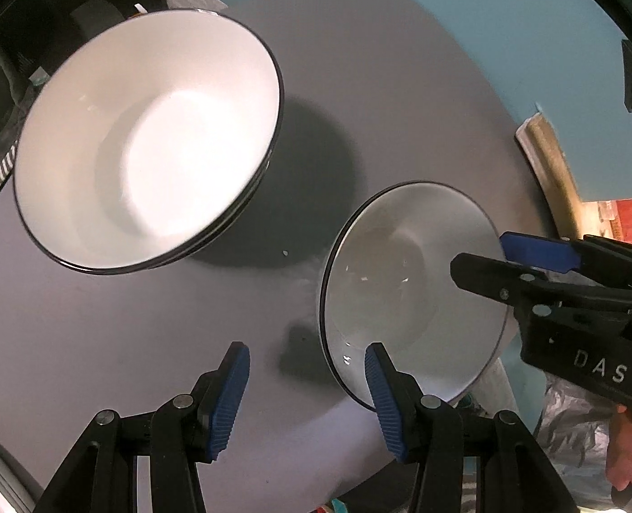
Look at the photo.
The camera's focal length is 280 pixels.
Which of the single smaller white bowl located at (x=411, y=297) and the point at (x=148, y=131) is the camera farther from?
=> The single smaller white bowl located at (x=411, y=297)
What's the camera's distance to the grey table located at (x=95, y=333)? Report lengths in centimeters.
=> 12.8 centimeters
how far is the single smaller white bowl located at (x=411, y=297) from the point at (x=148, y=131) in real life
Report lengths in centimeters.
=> 17.9 centimeters
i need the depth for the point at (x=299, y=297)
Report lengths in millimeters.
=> 157 millimeters
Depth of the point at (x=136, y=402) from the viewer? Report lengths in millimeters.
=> 131 millimeters
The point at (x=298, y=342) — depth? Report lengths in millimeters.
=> 156 millimeters
